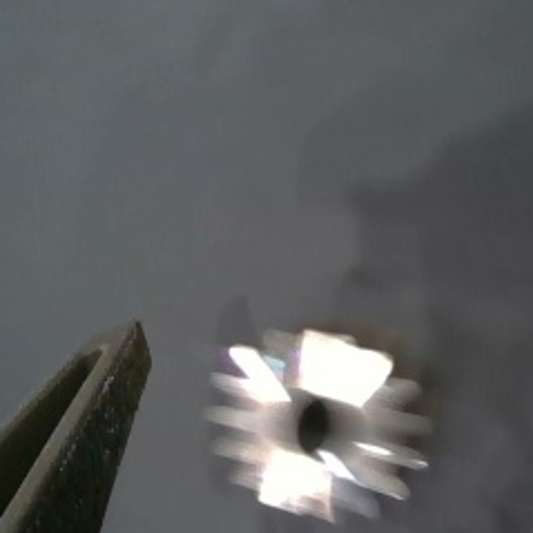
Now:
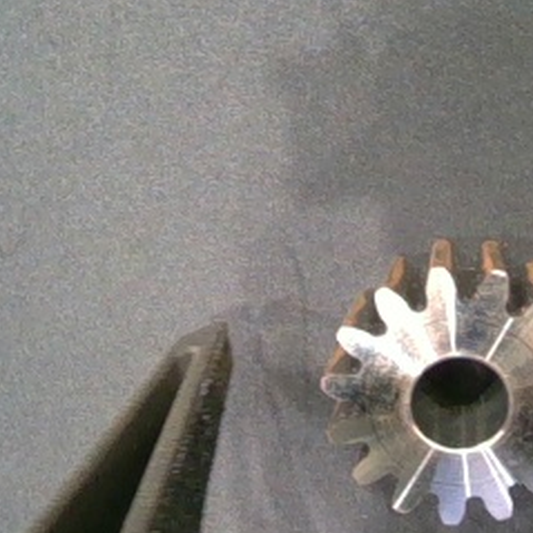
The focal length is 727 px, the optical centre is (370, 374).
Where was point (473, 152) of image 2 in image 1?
[336, 253]
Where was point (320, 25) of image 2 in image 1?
[224, 174]
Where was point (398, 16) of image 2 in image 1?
[276, 165]
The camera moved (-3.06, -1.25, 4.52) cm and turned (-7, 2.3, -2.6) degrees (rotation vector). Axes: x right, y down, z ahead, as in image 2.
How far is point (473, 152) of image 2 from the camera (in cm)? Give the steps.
Same point in image 1: (336, 253)
Lens distortion: small
With the camera's turn undone = (336, 253) rotated by (7, -2.3, 2.6) degrees = (313, 157)
Disparity in x = 313 − 473 = -160 px
Pixels from centre = 313 − 370 = -57 px
Depth = (focal length × move right − pixels from centre × move ahead) / disparity = (727 × (-3.06) − (-57) × 4.52) / (-160) = (-2224.62 − (-257.64)) / (-160) = -1966.98 / (-160) = 12.3 cm
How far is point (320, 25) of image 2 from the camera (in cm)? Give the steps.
Same point in image 1: (224, 174)
Lens distortion: small
With the camera's turn undone = (224, 174) rotated by (7, -2.3, 2.6) degrees = (198, 65)
Disparity in x = 198 − 320 = -122 px
Pixels from centre = 198 − 370 = -172 px
Depth = (focal length × move right − pixels from centre × move ahead) / disparity = (727 × (-3.06) − (-172) × 4.52) / (-122) = (-2224.62 − (-777.44)) / (-122) = -1447.18 / (-122) = 11.9 cm
